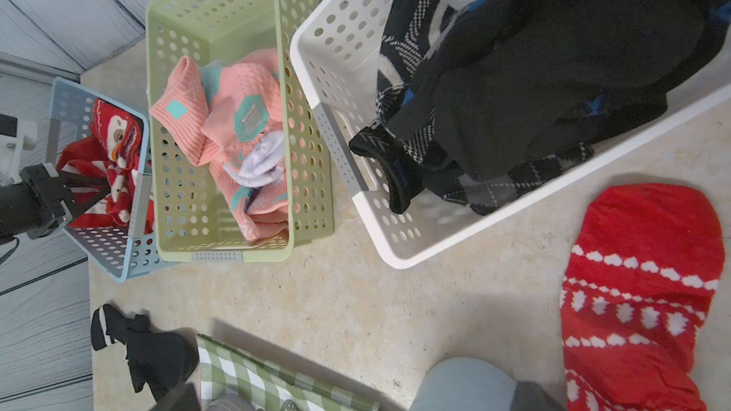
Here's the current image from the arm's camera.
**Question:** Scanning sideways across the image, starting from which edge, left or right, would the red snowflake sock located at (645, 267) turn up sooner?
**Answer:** right

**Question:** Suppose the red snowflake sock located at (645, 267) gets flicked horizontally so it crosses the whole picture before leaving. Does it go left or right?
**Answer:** left

